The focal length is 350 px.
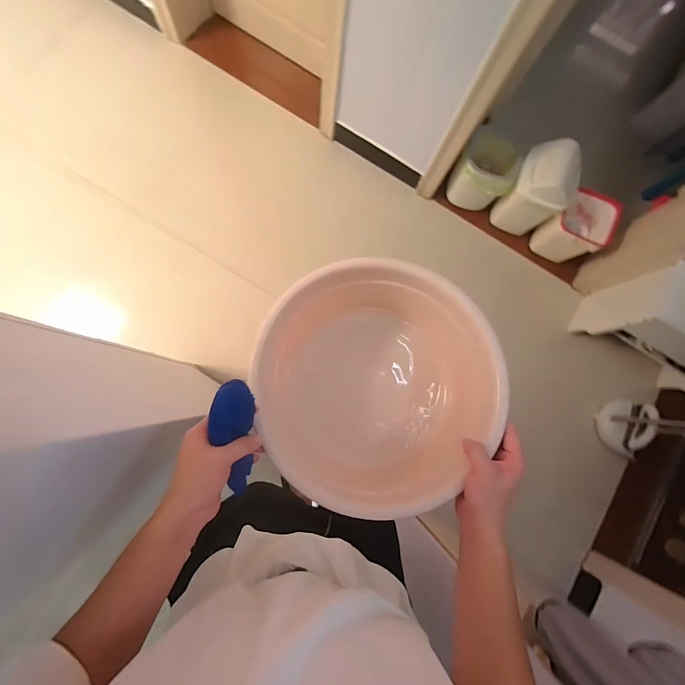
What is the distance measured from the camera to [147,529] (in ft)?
1.208

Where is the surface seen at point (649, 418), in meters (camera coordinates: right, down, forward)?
(1.229, 0.305, 1.448)

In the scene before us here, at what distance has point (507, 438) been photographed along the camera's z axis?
1.534ft

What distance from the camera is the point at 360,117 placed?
4.694 feet

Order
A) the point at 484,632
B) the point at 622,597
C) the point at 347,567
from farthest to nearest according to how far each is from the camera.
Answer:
the point at 622,597
the point at 347,567
the point at 484,632

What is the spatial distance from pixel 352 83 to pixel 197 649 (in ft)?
5.225

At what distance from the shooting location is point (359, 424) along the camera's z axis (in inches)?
23.87

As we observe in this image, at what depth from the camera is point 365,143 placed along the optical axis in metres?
1.551

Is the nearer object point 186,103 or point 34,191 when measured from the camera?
point 34,191

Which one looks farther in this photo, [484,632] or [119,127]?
[119,127]

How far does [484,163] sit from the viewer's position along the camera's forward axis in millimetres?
1609

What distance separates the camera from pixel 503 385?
18.83 inches

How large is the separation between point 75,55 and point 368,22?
149.2 centimetres

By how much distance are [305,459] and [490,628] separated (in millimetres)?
318

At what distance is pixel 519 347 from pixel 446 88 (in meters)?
1.443

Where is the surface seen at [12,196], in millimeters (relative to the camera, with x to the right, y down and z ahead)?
(-1436, -634, 1506)

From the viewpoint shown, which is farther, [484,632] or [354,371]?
[354,371]

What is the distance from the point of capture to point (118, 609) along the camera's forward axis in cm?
34.1

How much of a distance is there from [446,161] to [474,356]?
1.135 meters

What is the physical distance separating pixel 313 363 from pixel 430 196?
49.94 inches

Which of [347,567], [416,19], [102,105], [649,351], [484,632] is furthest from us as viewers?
[102,105]

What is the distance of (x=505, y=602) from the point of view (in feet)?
1.303

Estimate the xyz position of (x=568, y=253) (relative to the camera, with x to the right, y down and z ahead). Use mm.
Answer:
(960, -375, 1526)
